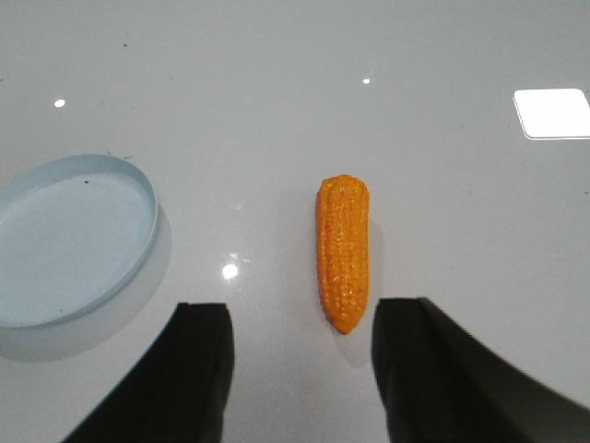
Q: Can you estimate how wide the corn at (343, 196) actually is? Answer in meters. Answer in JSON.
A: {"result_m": 0.039}
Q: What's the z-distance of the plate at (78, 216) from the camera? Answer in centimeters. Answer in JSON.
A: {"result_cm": 43.9}
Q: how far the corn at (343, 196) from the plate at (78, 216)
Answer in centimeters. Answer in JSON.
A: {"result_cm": 25.6}
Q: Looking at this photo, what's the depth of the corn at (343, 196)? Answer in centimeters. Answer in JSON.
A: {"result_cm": 37.6}
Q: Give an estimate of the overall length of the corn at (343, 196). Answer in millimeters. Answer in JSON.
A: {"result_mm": 131}
